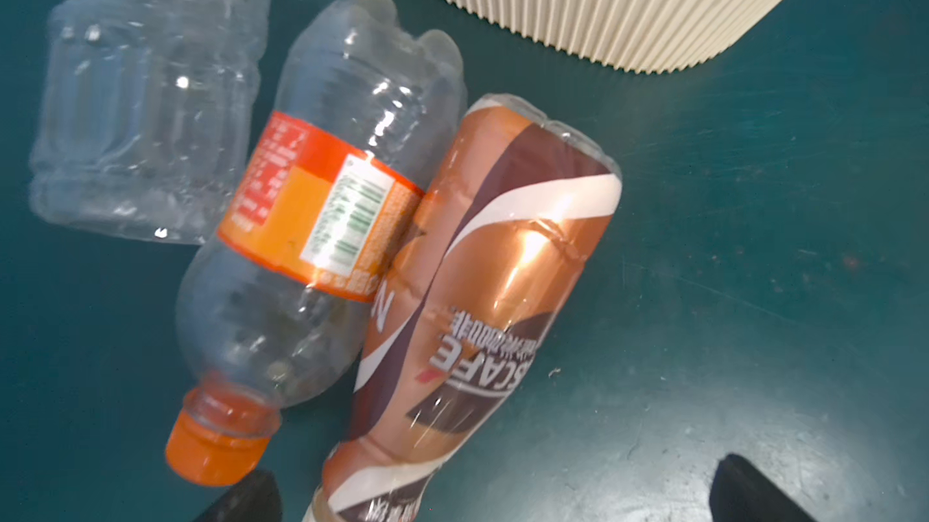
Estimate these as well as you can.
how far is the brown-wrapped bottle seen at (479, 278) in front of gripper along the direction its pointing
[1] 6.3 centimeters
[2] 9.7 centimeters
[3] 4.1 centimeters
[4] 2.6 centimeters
[3] 4.1 centimeters
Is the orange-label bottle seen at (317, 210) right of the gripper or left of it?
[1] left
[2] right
[1] left
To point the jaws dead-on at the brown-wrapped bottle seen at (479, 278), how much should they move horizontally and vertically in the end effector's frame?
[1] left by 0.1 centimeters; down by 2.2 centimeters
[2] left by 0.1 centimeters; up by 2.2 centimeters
[2] left by 0.1 centimeters; up by 2.2 centimeters
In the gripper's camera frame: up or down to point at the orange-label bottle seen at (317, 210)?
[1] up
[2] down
[1] up
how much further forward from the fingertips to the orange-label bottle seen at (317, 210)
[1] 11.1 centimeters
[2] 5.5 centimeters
[2] 5.5 centimeters
